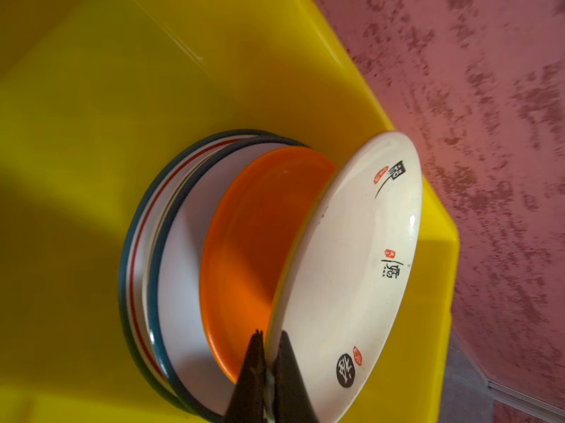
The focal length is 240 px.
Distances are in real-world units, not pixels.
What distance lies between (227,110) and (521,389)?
922 millimetres

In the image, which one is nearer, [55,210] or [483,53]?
[55,210]

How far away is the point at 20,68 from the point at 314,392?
0.760ft

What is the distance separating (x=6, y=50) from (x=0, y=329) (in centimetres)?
13.0

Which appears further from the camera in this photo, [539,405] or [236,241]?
[539,405]

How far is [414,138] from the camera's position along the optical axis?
0.237m

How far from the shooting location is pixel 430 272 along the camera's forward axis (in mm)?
253

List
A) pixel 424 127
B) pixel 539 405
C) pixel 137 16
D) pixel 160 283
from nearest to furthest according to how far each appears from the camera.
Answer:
pixel 160 283 → pixel 137 16 → pixel 424 127 → pixel 539 405

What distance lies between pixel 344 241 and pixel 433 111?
147mm

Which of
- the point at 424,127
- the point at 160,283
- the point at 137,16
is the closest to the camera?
the point at 160,283

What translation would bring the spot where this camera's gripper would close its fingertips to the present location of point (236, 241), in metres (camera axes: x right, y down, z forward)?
(-0.020, -0.034, 0.038)

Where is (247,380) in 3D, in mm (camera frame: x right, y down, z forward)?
(-11, 46, 70)

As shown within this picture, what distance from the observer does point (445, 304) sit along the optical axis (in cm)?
23.3

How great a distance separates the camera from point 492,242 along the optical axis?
0.294 m

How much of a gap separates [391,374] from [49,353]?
26.3 centimetres

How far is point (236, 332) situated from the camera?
0.130 metres

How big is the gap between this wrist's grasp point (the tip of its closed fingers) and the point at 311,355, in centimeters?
5.7

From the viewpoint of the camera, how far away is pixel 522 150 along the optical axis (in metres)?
0.202

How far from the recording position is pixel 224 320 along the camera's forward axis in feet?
0.409

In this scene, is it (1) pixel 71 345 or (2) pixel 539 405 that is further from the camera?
(2) pixel 539 405

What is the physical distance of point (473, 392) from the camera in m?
0.563

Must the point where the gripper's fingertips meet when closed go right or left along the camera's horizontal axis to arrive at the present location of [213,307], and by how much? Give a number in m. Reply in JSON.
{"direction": "left", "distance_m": 0.029}

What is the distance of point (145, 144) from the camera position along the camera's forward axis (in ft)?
0.517

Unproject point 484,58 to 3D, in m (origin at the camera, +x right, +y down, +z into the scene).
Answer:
(0.136, -0.097, 0.169)

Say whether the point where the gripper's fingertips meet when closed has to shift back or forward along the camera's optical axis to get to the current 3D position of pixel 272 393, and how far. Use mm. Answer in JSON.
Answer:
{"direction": "back", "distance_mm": 20}

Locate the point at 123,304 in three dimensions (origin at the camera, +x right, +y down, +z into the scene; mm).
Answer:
(-88, 48, 127)
